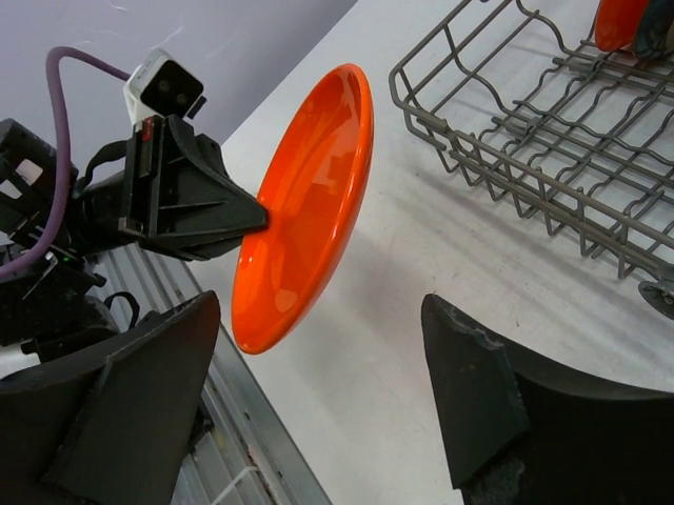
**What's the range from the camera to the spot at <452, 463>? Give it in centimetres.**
11.0 cm

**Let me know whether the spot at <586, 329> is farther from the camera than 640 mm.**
no

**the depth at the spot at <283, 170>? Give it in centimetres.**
26.7 cm

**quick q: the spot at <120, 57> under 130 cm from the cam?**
yes

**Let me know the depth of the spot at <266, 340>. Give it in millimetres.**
182 mm

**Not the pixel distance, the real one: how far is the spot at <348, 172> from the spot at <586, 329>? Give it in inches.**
8.5 in

